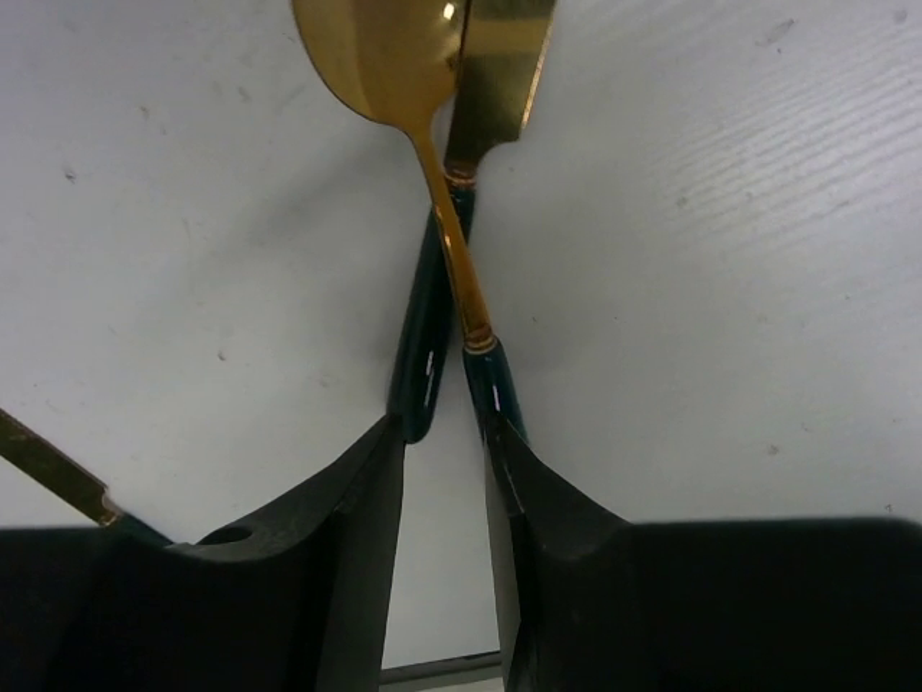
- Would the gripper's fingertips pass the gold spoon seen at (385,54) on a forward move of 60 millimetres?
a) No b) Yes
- b) Yes
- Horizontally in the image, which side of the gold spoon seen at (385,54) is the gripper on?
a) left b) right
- b) right
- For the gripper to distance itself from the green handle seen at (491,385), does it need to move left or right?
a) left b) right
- a) left
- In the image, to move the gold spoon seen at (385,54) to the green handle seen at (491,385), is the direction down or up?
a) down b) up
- a) down
